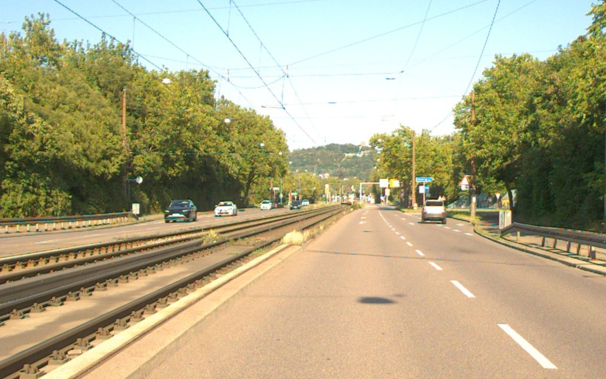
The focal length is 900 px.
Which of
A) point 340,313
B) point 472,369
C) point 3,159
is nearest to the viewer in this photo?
point 472,369

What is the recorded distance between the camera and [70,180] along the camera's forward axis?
2731 inches

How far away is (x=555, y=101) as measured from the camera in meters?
52.7

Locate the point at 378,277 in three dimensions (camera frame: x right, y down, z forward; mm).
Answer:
(1465, 1621, 17528)

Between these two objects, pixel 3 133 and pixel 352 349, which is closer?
pixel 352 349

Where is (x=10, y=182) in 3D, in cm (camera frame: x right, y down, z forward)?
(-1708, -40, 5499)

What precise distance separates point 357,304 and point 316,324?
86.5 inches

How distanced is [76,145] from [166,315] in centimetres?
6124

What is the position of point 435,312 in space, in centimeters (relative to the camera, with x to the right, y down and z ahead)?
(177, 157, 1200)

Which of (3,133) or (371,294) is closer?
(371,294)

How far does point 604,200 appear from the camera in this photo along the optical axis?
38154mm

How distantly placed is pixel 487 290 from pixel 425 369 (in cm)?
755

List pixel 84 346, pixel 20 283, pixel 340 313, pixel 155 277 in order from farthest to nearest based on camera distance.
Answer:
pixel 155 277, pixel 20 283, pixel 340 313, pixel 84 346

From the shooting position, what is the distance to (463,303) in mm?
13168

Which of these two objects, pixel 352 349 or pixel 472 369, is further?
pixel 352 349

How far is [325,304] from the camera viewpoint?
12871 millimetres

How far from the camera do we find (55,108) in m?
76.0

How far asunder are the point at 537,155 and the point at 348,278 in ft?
125

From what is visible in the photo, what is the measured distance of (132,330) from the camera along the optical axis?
9.51 metres

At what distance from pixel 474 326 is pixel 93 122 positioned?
69371mm

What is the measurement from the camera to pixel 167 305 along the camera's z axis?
12.5 metres

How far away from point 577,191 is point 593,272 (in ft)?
70.7

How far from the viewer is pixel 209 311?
35.4 feet
